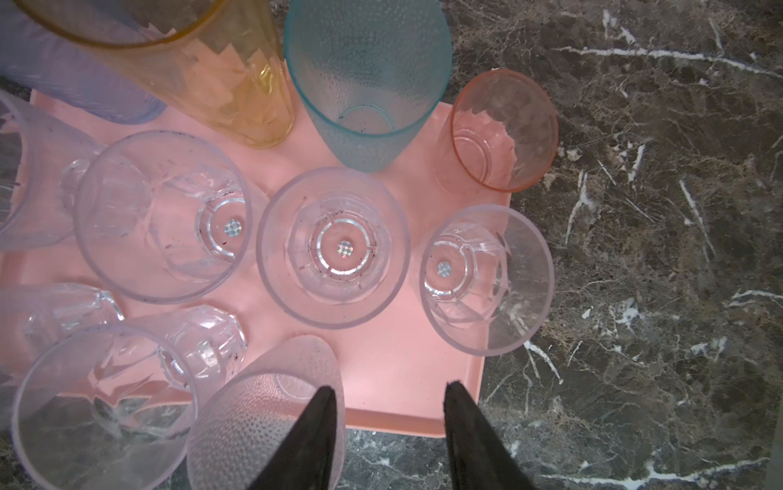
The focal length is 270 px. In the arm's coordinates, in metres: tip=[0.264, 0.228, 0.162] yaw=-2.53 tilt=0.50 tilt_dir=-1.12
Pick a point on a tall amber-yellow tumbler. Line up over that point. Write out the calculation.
Tall amber-yellow tumbler: pixel (197, 50)
Spot straight below the gripper: (373, 309)
Offset right in the picture ≈ -0.070 m
Offset up in the picture ≈ 0.118 m
Picture right, in the arm's axes = (cos(yaw), sin(yaw)) = (cos(-2.53), sin(-2.53)) = (-0.819, -0.574)
Picture up, in the arm's axes = (-sin(yaw), cos(yaw)) = (0.574, -0.819)
Move = offset right × picture right + offset up × picture up = -0.070 × (-0.819, -0.574) + 0.118 × (0.574, -0.819) = (0.125, -0.056) m
New position = tip + move = (0.264, 0.228) + (0.125, -0.056) = (0.389, 0.172) m
Length of the move = √(0.125² + (-0.056)²) = 0.137 m
Lined up before the move (within 0.02 m)? 0.137 ≥ 0.02, so no
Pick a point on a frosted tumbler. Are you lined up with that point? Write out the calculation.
Frosted tumbler: pixel (189, 205)
Spot straight below the gripper: (373, 309)
Offset right in the picture ≈ -0.150 m
Offset up in the picture ≈ 0.083 m
Picture right, in the arm's axes = (cos(yaw), sin(yaw)) = (cos(-2.53), sin(-2.53)) = (-0.819, -0.574)
Picture up, in the arm's axes = (-sin(yaw), cos(yaw)) = (0.574, -0.819)
Move = offset right × picture right + offset up × picture up = -0.150 × (-0.819, -0.574) + 0.083 × (0.574, -0.819) = (0.170, 0.018) m
New position = tip + move = (0.264, 0.228) + (0.170, 0.018) = (0.434, 0.246) m
Length of the move = √(0.170² + 0.018²) = 0.171 m
Lined up (within 0.02 m)? 0.171 ≥ 0.02, so no
